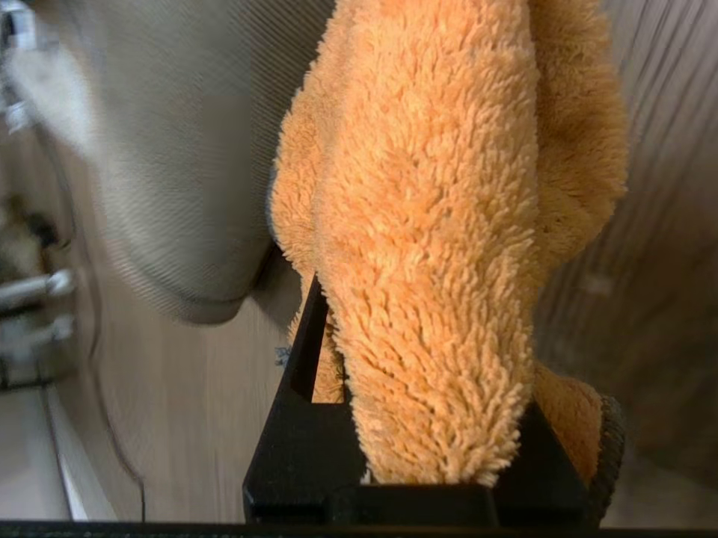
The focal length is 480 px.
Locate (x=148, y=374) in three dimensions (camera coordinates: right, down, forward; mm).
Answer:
(-307, 155, 693)

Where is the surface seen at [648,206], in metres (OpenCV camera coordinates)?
(0.111, -0.024, 0.186)

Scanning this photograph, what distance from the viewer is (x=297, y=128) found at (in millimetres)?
117

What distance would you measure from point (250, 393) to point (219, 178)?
270 mm

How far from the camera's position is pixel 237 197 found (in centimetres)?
27.7

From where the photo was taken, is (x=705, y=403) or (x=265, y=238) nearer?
(x=705, y=403)

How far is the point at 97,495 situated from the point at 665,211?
56.90 inches

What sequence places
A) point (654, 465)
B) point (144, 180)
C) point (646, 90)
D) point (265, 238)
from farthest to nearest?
point (265, 238), point (144, 180), point (654, 465), point (646, 90)

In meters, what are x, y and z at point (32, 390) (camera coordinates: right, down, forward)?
(-1.112, 0.414, 1.601)

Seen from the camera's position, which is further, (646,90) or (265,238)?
(265,238)

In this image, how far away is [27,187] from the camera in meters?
1.11

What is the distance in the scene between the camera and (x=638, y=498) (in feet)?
0.71

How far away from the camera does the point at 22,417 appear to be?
1.59 m

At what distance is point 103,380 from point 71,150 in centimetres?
43.2

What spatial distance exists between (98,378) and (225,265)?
781mm

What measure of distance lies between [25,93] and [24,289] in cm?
38.7

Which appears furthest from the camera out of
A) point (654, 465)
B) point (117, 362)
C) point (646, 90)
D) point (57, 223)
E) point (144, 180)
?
point (57, 223)

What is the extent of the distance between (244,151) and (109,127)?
78 mm

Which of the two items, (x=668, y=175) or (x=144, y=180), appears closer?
(x=668, y=175)

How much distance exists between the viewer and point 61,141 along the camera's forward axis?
79.5 centimetres

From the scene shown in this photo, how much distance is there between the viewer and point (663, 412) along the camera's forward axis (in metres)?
0.20

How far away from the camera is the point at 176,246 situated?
30.1 cm

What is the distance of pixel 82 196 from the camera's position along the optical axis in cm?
78.4
